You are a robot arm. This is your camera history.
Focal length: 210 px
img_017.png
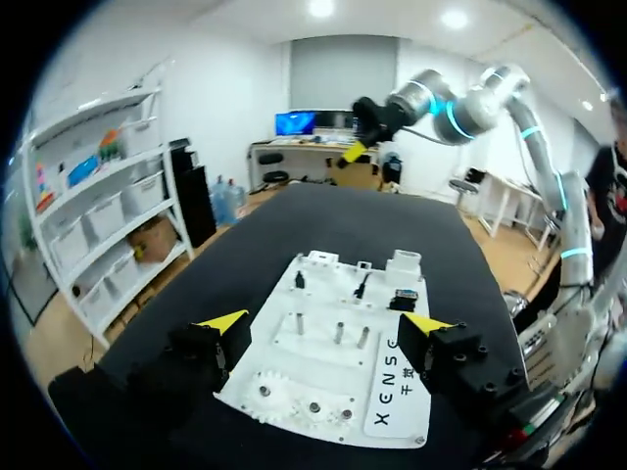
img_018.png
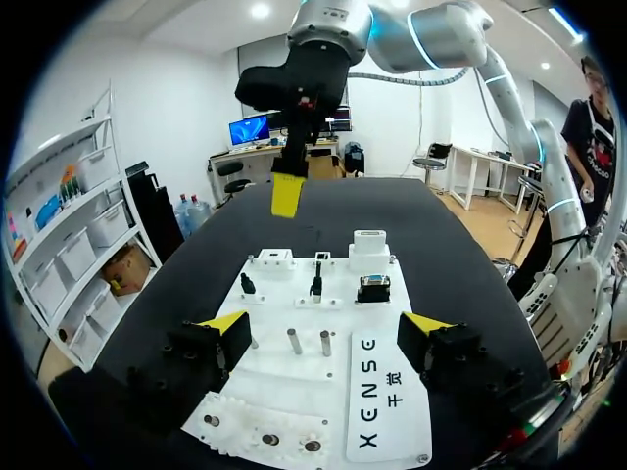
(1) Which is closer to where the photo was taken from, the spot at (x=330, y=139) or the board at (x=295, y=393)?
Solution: the board at (x=295, y=393)
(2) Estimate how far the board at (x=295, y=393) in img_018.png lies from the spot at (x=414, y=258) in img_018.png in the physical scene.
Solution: approx. 0.28 m
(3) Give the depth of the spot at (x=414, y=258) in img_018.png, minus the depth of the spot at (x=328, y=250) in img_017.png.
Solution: -0.11 m
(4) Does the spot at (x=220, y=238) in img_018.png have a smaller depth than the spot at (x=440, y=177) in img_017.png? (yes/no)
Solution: yes
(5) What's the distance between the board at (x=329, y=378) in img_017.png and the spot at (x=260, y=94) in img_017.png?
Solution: approx. 3.16 m
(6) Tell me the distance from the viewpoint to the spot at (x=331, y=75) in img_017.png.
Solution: approx. 2.43 m
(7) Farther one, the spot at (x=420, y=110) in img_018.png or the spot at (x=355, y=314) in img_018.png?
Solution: the spot at (x=420, y=110) in img_018.png
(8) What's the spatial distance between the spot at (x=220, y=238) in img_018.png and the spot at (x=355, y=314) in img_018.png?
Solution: approx. 0.36 m
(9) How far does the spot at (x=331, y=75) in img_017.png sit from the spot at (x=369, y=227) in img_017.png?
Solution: approx. 3.12 m
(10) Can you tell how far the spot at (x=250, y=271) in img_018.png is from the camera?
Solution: approx. 0.32 m
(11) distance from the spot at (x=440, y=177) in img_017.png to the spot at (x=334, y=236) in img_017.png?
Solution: approx. 2.79 m
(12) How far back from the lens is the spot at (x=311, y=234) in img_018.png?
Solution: approx. 0.42 m
